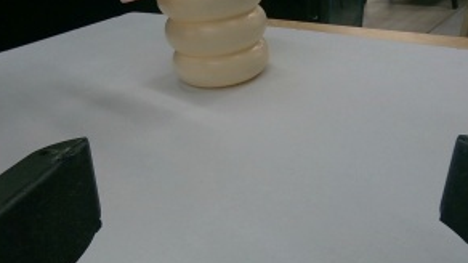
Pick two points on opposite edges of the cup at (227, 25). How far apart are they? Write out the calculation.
True size ≈ 9.6 cm
Edge pixels: (166, 33), (265, 21)
Size in pixels = √((265 − 166)² + (33 − 21)²) = 100 px
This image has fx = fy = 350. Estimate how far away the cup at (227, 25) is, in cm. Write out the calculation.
Depth = focal length × true size / size in pixels = 350 × 9.6 / 100 = 33.6 cm
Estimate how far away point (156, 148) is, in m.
0.272
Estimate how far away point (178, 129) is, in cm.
29.3
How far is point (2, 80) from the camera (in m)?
0.449
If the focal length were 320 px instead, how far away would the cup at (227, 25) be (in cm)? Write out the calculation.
Depth = focal length × true size / size in pixels = 320 × 9.6 / 100 = 30.7 cm
